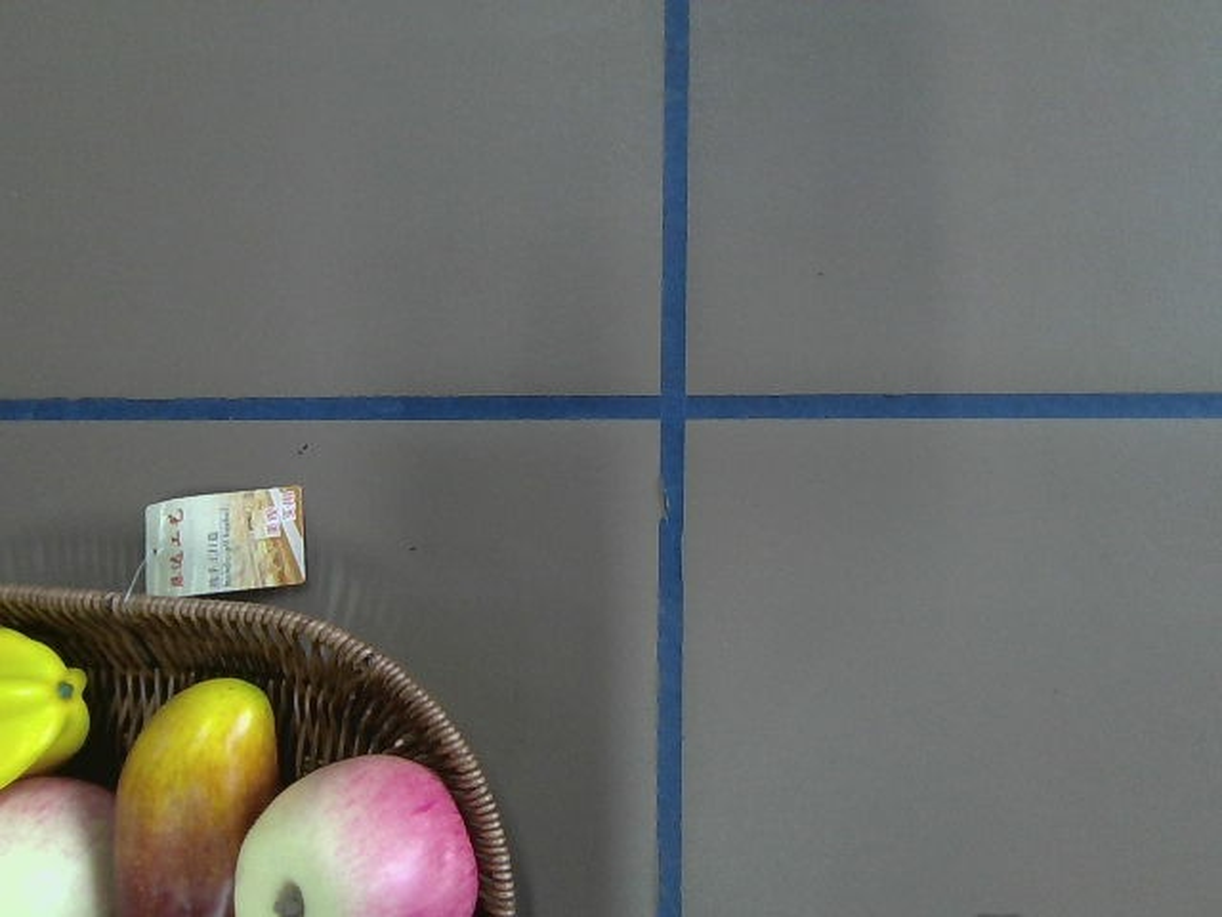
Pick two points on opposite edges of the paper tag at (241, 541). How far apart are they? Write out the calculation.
True size ~ 7.0 cm
Endpoints: (146, 551), (304, 535)
Size in the image = sqrt((304 - 146)**2 + (551 - 535)**2) = 159 px
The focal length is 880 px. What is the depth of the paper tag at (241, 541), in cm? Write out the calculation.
Depth = focal length * true size / size in the image = 880 * 7.0 / 159 = 38.7 cm
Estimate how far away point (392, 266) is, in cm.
38.1
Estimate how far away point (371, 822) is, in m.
0.29
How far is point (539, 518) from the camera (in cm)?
37.0
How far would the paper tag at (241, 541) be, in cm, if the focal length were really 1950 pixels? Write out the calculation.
Depth = focal length * true size / size in the image = 1950 * 7.0 / 159 = 85.8 cm
